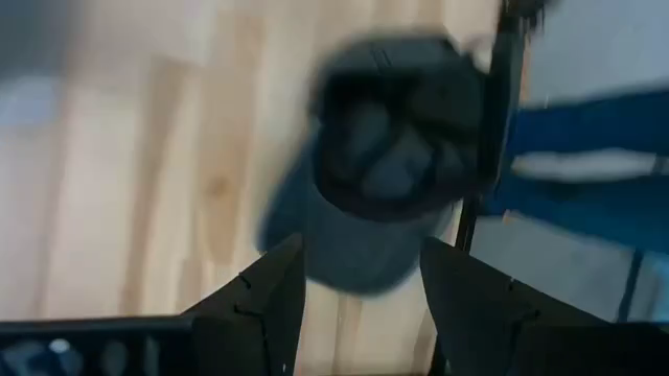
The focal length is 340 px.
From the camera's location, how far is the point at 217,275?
0.328 meters

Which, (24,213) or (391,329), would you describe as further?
(391,329)

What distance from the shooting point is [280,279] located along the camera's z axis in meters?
0.073

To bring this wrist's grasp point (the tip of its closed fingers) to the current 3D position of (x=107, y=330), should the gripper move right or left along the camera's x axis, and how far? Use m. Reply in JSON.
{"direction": "left", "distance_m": 0.034}

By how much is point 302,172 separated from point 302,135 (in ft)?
0.127

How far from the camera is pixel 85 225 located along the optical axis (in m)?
0.286

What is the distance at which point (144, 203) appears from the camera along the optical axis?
302 millimetres

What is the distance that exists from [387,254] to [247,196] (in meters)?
0.172

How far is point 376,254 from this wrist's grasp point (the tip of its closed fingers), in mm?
285

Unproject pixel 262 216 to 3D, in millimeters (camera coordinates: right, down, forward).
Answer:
(-75, 26, 340)

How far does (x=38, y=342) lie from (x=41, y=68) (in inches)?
13.10

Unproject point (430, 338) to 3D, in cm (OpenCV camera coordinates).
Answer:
(11.5, 18.3, 41.7)

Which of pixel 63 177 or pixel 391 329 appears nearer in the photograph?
pixel 63 177

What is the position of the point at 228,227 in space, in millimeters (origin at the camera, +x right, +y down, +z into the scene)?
(-106, 35, 329)

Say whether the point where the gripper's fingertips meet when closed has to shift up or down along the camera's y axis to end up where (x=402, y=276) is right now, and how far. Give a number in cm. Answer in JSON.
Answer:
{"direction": "down", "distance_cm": 8.2}

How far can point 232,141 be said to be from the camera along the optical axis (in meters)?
0.326

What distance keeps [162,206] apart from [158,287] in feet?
0.247

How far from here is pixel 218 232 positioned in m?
0.326

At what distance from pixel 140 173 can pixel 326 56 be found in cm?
21.4

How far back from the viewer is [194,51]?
30.9cm

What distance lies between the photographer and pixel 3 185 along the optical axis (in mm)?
265

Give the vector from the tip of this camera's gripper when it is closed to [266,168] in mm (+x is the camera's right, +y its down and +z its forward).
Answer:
(-81, -41, 229)

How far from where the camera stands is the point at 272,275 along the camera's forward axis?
7.5 centimetres

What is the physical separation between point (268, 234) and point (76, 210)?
16.4 centimetres
